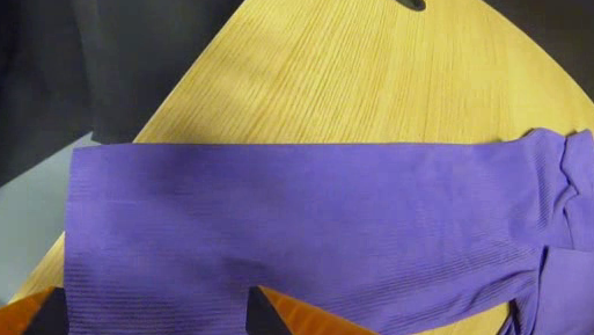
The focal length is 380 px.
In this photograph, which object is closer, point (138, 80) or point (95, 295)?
point (95, 295)

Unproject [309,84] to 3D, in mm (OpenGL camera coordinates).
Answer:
(12, 69, -272)

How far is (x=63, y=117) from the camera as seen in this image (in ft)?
2.463

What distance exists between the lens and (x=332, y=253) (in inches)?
8.40

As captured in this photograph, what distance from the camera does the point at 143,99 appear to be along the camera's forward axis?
2.575ft

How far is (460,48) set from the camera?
0.394 metres

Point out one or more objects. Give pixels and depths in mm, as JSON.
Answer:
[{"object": "wooden table", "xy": [342, 66], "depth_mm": 294}]

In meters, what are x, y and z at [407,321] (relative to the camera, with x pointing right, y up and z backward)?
(0.078, -0.106, -0.210)

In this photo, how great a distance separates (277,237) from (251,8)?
0.213 m

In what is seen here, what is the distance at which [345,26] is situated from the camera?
0.324 m

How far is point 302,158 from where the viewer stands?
0.235 m

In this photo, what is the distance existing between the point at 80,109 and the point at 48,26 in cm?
29.8

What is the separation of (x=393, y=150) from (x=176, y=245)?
16.9 centimetres

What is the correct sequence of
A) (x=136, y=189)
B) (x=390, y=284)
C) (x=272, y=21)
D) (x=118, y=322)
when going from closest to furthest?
(x=118, y=322), (x=136, y=189), (x=390, y=284), (x=272, y=21)

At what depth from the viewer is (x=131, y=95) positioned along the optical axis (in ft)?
2.532

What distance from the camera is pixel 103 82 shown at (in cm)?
73.4

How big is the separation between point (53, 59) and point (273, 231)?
690 millimetres

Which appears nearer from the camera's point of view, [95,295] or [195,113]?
[95,295]
